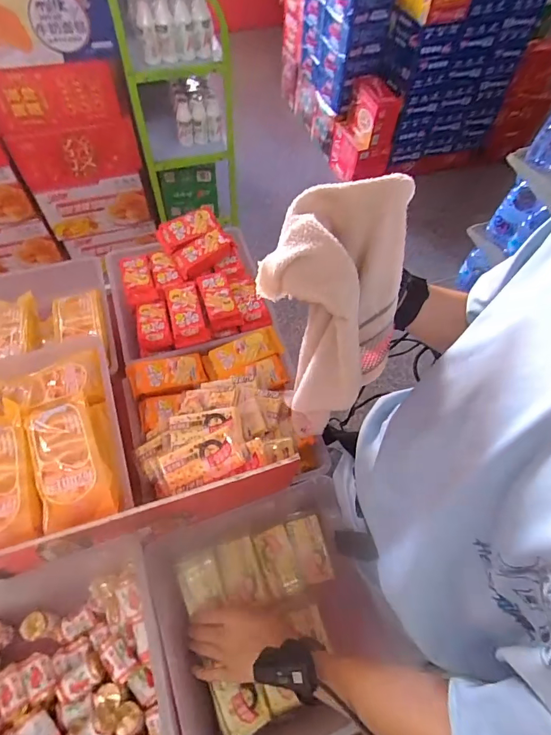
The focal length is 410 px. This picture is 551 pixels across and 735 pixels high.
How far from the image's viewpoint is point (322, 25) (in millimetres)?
1726

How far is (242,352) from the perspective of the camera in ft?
2.412

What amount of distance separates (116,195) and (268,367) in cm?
125.4

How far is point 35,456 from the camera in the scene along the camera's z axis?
19.80 inches

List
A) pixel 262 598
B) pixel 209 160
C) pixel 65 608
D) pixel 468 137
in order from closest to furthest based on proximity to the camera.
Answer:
1. pixel 65 608
2. pixel 262 598
3. pixel 209 160
4. pixel 468 137

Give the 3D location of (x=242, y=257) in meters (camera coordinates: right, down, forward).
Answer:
(-0.068, -0.228, 0.844)

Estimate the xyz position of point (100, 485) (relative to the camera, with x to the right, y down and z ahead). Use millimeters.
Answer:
(-211, 142, 489)

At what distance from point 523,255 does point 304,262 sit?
0.684ft

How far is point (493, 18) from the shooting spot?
144.8 cm

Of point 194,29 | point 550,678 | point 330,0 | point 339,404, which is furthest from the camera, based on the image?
point 330,0

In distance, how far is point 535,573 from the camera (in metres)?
0.256

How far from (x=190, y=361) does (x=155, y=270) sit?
0.798 ft

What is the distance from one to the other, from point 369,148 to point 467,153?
524mm

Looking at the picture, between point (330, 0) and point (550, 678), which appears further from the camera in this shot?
point (330, 0)

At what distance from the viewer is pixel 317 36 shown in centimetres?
177.9

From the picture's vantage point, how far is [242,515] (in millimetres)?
639

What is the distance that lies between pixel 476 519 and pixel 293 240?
26.1cm

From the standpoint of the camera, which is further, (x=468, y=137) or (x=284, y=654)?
(x=468, y=137)

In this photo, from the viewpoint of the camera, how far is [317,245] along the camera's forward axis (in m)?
0.325

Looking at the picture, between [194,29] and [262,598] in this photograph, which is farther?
[194,29]

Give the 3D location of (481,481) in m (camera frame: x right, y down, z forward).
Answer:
(0.148, 0.082, 0.291)

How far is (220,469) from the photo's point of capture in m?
0.542

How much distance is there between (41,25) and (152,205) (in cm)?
67.8
